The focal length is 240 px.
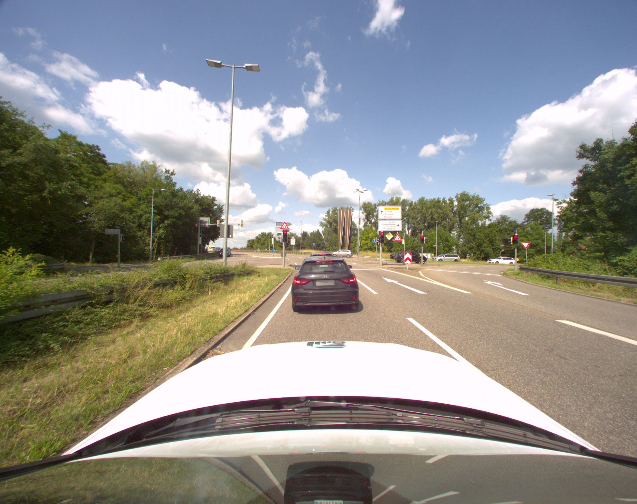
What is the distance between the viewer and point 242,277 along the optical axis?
36.7 feet

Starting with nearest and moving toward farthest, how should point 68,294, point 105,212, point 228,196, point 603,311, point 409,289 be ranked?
1. point 68,294
2. point 603,311
3. point 409,289
4. point 228,196
5. point 105,212

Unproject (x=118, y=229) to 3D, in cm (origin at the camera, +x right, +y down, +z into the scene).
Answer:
(-1744, -175, 2032)

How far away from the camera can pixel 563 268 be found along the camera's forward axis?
12.5 m

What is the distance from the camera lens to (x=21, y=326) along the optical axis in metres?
3.14

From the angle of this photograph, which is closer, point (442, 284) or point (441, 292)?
point (441, 292)

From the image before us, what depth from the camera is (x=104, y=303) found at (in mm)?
4507

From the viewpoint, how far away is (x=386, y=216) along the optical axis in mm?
23466

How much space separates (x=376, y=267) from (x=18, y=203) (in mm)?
23720

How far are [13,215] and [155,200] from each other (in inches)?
549

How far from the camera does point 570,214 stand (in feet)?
97.2

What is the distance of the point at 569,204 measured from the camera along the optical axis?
1248 inches

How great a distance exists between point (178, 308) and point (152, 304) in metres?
0.48

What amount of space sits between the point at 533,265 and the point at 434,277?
8.23 meters

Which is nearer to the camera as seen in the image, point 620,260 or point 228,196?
point 228,196

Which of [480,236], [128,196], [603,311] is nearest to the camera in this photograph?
[603,311]

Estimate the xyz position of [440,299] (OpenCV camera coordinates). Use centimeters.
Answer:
(362, 149, 733)

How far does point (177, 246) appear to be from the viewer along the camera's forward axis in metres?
43.8

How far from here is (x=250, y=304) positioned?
648 centimetres

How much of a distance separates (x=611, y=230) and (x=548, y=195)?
1240cm

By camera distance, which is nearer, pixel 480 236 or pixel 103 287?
pixel 103 287

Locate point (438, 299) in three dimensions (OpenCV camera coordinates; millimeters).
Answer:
(3561, 1485, 7330)

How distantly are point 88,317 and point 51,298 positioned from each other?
1.73ft
